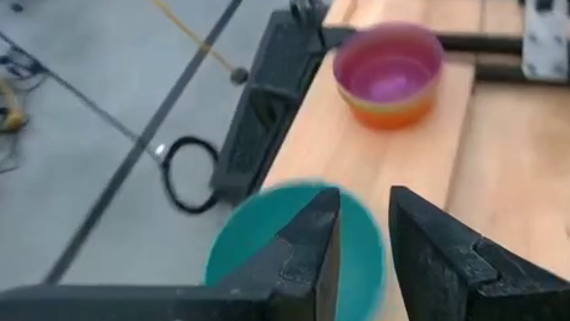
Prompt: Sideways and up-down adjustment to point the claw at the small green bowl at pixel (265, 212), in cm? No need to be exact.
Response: Left: 7 cm, down: 12 cm.

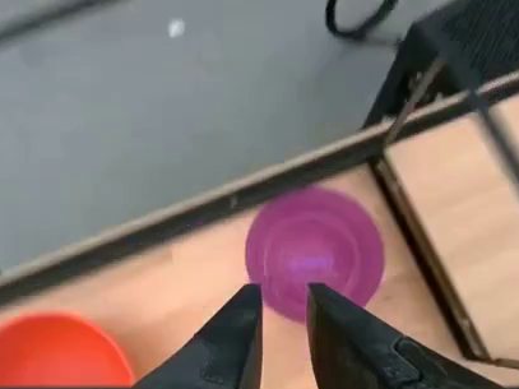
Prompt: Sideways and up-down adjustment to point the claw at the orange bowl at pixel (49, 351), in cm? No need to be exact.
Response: Left: 17 cm, down: 15 cm.

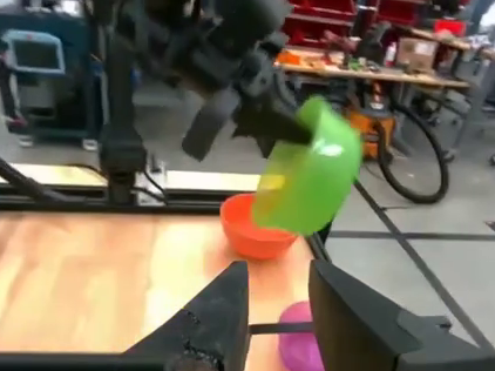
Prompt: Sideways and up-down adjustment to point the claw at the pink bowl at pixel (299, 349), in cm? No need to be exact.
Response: Right: 7 cm, down: 30 cm.

